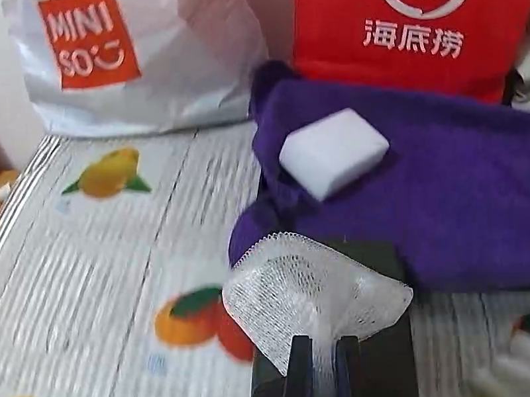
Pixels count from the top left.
Input: Tell me the distance from the camera to the white sponge.
Output: 303 mm
Input: Looking at the white sponge, how wide is it?
Output: 56 mm
Input: What distance is the purple towel from the camera at?
Output: 340 mm
Input: Kindly provide the distance between the purple towel @ x=452, y=195 and the white sponge @ x=326, y=153.
Output: 118 mm
